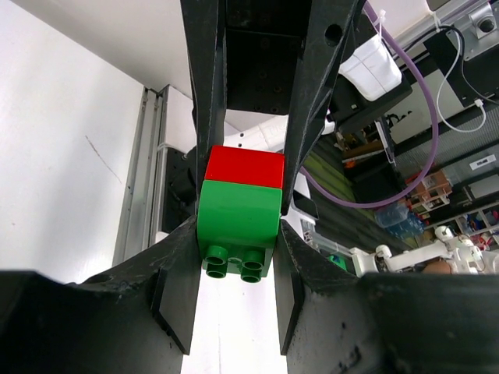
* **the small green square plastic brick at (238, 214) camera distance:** 12.0 centimetres
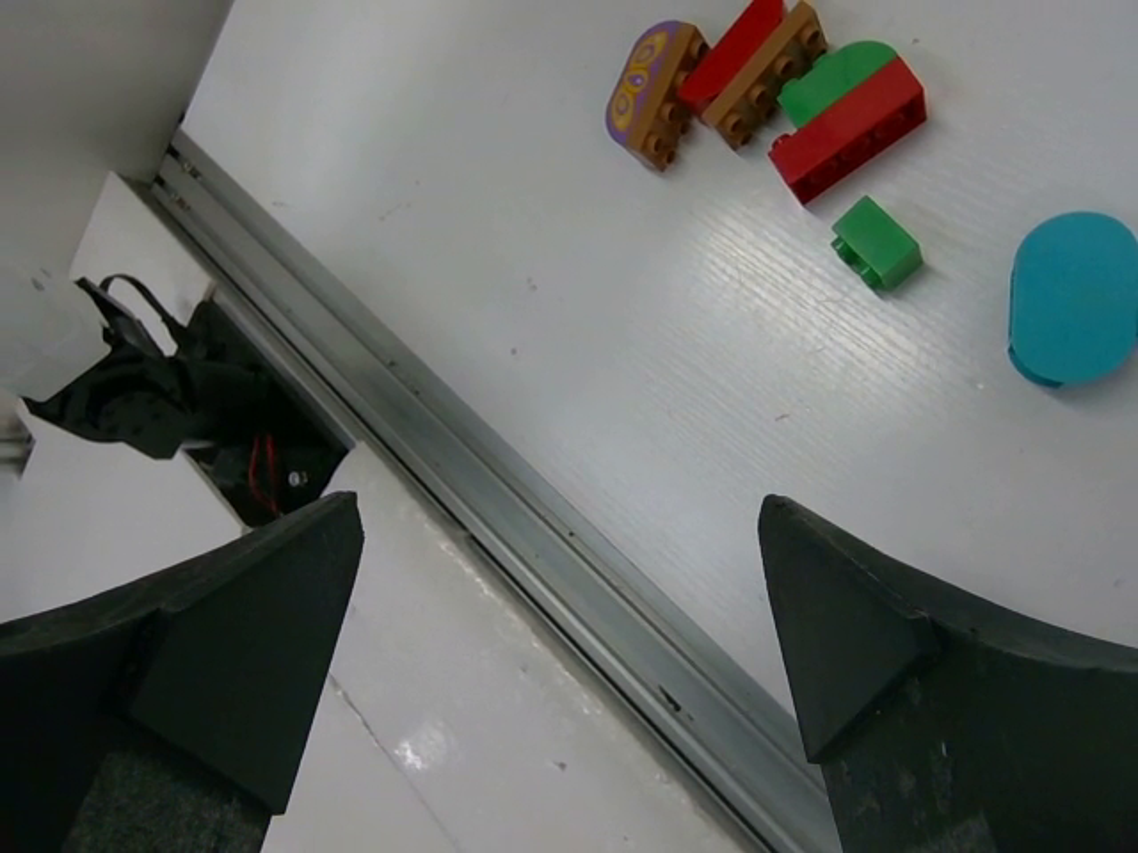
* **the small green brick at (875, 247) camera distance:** 28.8 centimetres
